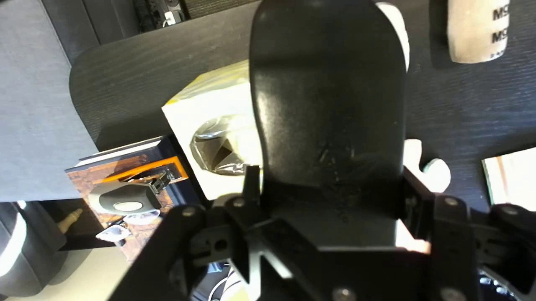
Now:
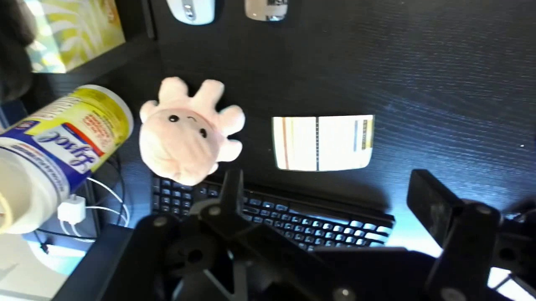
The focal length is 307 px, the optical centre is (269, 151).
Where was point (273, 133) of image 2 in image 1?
[487, 177]
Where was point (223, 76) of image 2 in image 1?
[419, 132]
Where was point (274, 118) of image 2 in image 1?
[486, 161]
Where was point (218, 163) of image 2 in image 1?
hidden
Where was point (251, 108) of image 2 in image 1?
[455, 157]
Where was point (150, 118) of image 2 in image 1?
hidden
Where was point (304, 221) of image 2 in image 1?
out of view
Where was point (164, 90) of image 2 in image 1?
hidden
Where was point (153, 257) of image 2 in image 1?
on the gripper
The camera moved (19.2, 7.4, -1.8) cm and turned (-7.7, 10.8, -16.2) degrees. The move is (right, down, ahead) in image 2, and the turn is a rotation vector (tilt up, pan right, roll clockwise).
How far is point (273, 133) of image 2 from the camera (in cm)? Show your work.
In image 1: (487, 177)
Lens distortion: small
With the camera's turn undone = (487, 177) rotated by (7.7, -10.8, 16.2) degrees = (400, 181)
Disparity in x = 400 - 273 = 127 px
Pixels from centre = 400 - 269 = 131 px
Depth = (focal length · move right - pixels from centre · move ahead) / disparity = (307 · 19.2 - 131 · (-1.8)) / 127 = (5894.4 - (-235.8)) / 127 = 6130.2 / 127 = 48.3 cm
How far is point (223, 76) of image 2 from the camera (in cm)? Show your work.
In image 1: (419, 132)
Lens distortion: small
With the camera's turn undone = (419, 132) rotated by (7.7, -10.8, 16.2) degrees = (359, 126)
Disparity in x = 359 - 223 = 136 px
Pixels from centre = 359 - 269 = 90 px
Depth = (focal length · move right - pixels from centre · move ahead) / disparity = (307 · 19.2 - 90 · (-1.8)) / 136 = (5894.4 - (-162)) / 136 = 6056.4 / 136 = 44.5 cm
